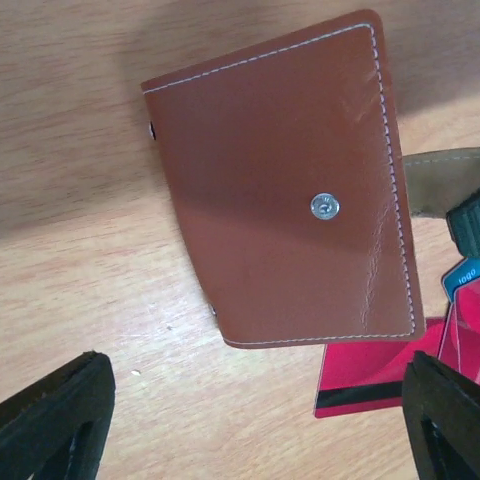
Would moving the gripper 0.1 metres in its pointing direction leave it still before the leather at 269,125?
no
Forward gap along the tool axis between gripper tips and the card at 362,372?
around 0.082 metres
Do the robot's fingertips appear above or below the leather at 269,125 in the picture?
below
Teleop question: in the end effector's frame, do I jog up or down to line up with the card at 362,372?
down
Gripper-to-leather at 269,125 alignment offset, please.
right by 0.003 metres / up by 0.052 metres
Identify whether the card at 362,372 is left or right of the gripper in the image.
right
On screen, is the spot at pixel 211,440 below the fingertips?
yes
